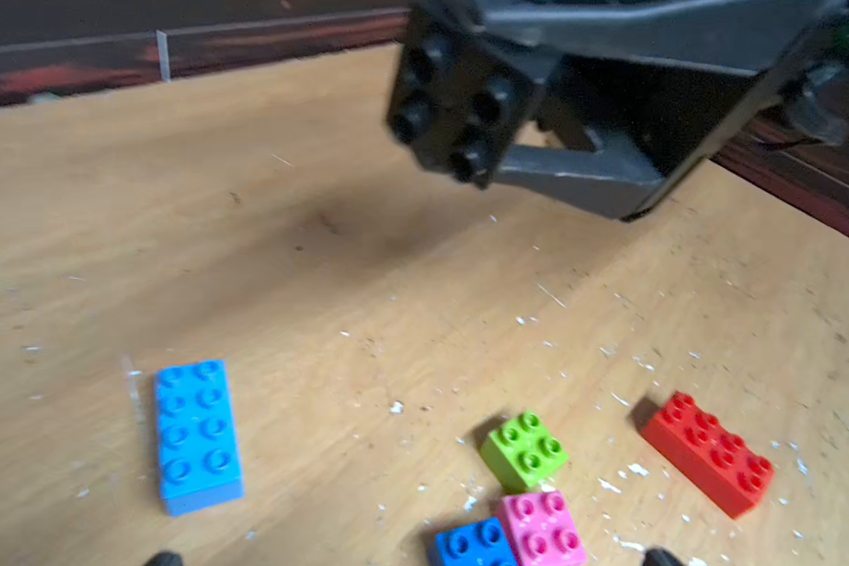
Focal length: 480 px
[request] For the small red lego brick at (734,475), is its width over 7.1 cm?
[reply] no
